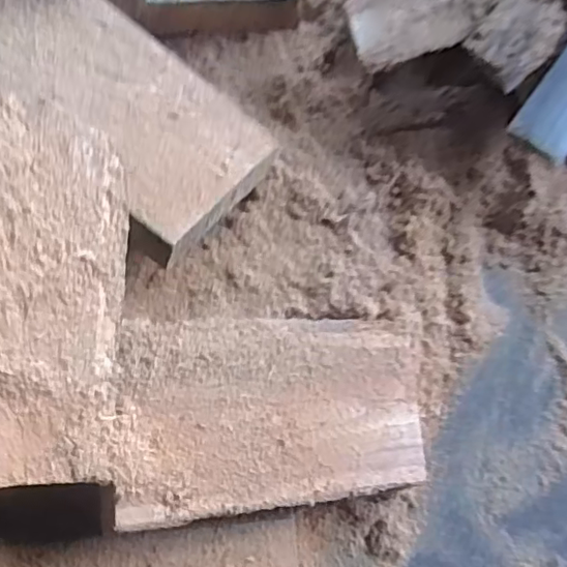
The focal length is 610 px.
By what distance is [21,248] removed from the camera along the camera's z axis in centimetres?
72.6

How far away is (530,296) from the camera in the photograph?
119.8cm

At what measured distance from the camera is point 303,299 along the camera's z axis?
3.588 ft

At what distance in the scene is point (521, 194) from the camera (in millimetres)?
1211

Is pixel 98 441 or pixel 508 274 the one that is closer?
pixel 98 441

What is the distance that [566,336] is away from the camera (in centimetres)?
119.1

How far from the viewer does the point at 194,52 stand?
1182 mm

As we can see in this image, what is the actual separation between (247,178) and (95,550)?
65.0 centimetres

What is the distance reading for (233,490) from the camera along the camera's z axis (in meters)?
0.837

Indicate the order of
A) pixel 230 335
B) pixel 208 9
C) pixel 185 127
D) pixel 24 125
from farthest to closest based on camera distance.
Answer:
1. pixel 208 9
2. pixel 185 127
3. pixel 230 335
4. pixel 24 125

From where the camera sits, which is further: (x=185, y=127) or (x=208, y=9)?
(x=208, y=9)

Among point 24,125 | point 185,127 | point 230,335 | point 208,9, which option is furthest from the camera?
point 208,9

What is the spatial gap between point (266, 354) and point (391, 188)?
0.427 metres

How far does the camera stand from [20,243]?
0.726 meters

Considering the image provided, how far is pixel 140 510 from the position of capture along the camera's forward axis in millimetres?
778

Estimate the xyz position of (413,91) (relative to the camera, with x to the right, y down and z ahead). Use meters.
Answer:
(0.225, -0.331, 1.229)

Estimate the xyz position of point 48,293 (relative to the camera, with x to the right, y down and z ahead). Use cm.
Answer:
(-29.5, 1.4, 74.2)

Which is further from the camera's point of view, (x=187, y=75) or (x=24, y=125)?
(x=187, y=75)

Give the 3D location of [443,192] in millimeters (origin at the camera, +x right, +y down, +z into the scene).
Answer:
(274, -147, 1170)

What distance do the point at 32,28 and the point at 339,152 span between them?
1.821 ft

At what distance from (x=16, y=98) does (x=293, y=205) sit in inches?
20.16

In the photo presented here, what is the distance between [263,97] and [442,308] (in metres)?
0.498

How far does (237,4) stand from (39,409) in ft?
2.661
